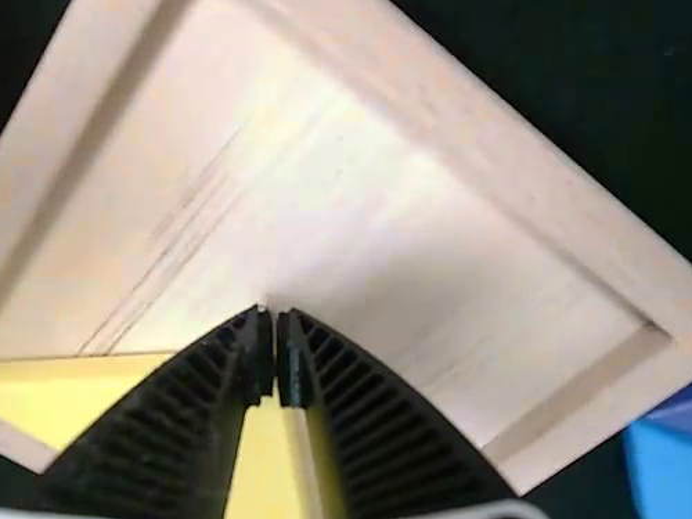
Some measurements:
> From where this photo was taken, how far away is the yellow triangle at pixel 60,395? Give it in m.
around 0.133 m
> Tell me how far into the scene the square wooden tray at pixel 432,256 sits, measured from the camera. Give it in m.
around 0.123 m
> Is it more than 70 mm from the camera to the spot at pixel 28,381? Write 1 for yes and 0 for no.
1
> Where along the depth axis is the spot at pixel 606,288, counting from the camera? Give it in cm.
around 12.6 cm
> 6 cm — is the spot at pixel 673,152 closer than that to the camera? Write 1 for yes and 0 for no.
0
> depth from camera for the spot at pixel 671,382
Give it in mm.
around 131 mm
